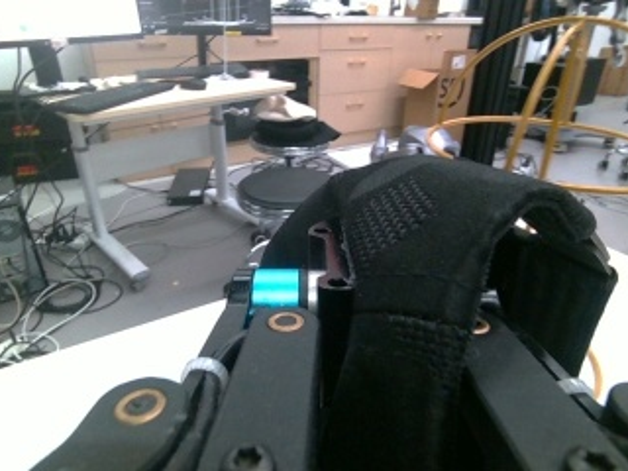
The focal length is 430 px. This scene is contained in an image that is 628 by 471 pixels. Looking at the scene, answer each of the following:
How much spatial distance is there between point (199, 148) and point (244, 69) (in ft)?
1.355

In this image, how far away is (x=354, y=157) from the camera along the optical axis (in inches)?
110.92

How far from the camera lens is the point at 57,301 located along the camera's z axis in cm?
144.9

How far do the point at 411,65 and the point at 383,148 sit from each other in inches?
33.71

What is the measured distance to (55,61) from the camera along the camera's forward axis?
1.424 m

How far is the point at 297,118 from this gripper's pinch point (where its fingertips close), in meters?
1.544

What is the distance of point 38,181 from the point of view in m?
2.347

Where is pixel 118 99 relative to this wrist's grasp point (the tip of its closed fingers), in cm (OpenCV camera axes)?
(-58.0, -40.7, 112.1)

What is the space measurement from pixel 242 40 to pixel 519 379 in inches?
104.09

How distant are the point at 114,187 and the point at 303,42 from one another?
1.405m

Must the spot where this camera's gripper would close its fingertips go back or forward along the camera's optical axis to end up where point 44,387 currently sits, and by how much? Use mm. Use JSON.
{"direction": "forward", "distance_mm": 213}

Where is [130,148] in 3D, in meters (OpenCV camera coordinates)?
(-0.742, -0.354, 1.710)

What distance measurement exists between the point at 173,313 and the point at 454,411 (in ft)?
4.802

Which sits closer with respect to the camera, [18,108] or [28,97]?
[28,97]

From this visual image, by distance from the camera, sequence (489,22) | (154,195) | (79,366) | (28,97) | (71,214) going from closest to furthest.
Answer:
(79,366) < (489,22) < (28,97) < (71,214) < (154,195)

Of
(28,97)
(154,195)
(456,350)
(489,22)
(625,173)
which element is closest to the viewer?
(456,350)

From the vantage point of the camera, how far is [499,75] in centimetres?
122.1

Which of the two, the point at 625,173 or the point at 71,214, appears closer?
the point at 71,214

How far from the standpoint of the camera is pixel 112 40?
1418 mm

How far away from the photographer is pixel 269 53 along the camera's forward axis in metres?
2.516

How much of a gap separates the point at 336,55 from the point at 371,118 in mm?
529

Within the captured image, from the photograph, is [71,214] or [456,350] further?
[71,214]

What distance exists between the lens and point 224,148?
193.3 centimetres

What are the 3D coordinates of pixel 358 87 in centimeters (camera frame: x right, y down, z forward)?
(29.9, -100.8, 289.3)

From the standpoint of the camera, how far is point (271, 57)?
2.535 m

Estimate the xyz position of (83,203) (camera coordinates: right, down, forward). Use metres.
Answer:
(-1.174, -0.165, 2.147)

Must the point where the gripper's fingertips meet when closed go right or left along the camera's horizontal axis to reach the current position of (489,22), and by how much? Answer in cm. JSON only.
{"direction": "right", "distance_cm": 47.4}
